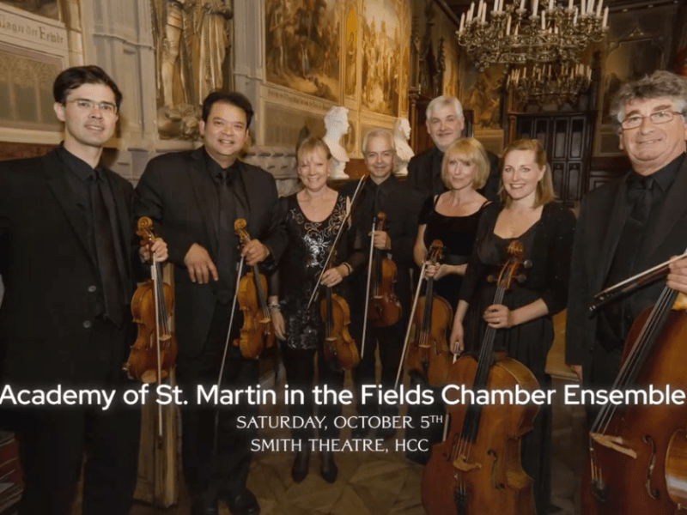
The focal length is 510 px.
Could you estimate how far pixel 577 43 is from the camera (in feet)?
17.5

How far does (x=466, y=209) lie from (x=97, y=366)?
161 centimetres

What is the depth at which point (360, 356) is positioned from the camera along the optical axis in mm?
2611

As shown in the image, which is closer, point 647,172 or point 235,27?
point 647,172

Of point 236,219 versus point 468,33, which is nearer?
point 236,219

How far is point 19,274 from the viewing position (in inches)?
61.0

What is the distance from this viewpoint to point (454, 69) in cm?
1048

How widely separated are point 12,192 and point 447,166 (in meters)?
1.69

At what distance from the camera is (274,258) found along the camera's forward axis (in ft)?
6.92

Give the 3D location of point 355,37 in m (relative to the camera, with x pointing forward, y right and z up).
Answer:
(5.88, 0.14, 2.52)

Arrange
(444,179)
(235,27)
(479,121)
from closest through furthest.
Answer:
(444,179) < (235,27) < (479,121)

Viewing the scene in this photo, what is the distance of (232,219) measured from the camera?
2045 mm

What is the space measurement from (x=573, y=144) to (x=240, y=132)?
35.0 ft

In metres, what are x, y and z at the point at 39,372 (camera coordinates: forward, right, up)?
(1.59, -0.94, -0.36)

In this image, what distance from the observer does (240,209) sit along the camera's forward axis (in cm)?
207

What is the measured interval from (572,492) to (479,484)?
0.94 meters

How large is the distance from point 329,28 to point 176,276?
12.9 ft

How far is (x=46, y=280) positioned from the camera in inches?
62.2

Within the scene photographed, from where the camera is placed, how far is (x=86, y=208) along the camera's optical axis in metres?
1.64

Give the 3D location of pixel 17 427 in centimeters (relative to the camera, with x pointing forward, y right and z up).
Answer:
(162, -103, -53)

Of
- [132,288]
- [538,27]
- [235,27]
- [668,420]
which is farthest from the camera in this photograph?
[538,27]

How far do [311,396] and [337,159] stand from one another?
2447 millimetres

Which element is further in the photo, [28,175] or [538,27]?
[538,27]
